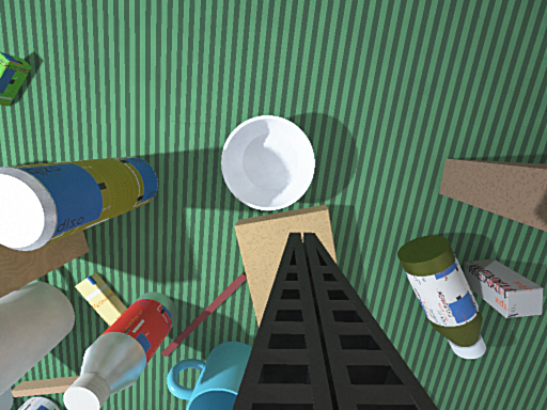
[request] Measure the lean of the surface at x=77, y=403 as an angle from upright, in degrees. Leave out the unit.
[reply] 90
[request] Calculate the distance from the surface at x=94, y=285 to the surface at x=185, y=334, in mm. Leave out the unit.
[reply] 120
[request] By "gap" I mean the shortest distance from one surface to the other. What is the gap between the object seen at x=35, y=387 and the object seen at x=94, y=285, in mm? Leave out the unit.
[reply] 98
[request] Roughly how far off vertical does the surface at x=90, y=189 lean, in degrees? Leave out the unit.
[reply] 0
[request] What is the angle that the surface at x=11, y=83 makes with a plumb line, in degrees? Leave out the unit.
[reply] 0
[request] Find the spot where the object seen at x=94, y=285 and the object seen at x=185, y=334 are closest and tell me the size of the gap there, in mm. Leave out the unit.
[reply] 50
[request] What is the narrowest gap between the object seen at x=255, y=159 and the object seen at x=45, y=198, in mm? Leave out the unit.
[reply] 79
